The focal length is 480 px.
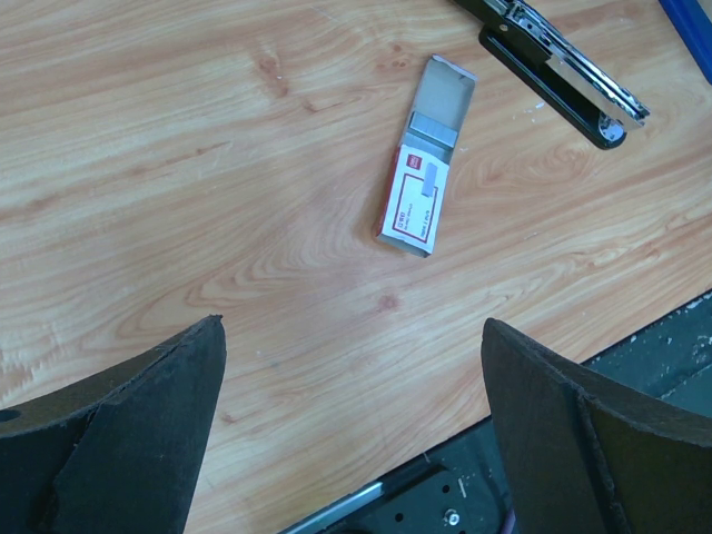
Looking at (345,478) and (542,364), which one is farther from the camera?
(345,478)

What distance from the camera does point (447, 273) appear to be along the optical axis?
355 millimetres

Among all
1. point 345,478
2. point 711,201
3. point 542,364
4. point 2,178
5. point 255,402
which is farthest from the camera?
point 711,201

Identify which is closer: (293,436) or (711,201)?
(293,436)

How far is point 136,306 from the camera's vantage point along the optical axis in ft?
0.94

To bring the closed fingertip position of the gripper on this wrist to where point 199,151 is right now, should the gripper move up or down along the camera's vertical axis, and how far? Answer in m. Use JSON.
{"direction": "up", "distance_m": 0.089}

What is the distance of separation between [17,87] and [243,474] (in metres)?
0.26

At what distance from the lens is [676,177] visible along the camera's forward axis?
430 mm

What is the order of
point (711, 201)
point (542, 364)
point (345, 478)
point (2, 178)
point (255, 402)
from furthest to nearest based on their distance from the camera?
point (711, 201)
point (345, 478)
point (255, 402)
point (2, 178)
point (542, 364)

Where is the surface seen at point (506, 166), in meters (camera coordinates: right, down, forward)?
(0.116, -0.077, 0.369)

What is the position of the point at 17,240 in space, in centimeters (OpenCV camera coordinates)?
(-18.8, -1.4, 26.4)

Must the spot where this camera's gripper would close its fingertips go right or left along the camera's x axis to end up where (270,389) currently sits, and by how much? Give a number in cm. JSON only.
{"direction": "left", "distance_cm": 5.5}

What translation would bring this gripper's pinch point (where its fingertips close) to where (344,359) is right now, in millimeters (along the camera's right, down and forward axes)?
(-7, 45, 181)

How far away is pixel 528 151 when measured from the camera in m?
0.38

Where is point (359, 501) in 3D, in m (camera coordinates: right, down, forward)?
(0.003, 0.166, 0.337)

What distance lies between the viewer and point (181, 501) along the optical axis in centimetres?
11.1

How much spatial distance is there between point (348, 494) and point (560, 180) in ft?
0.95

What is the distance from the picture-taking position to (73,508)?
0.223 feet

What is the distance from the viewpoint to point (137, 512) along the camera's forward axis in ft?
0.29

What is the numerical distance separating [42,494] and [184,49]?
28.7cm

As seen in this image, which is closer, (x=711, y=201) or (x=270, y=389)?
(x=270, y=389)

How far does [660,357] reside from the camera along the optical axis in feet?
1.40

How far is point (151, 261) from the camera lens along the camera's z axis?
0.29 m

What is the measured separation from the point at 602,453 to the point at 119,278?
0.895 ft

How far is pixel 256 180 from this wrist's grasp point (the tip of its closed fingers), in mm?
185

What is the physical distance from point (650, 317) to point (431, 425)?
0.755ft

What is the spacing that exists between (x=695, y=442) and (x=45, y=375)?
12.09 inches
